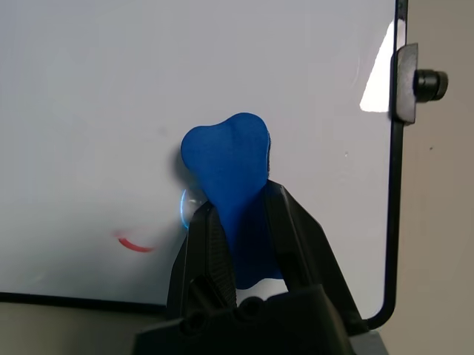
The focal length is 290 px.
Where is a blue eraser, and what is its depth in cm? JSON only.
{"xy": [229, 182], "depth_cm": 13.2}
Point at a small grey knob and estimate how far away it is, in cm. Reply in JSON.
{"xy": [429, 83], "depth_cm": 15.9}
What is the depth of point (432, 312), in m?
0.166
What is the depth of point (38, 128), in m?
0.160
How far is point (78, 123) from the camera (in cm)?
16.0
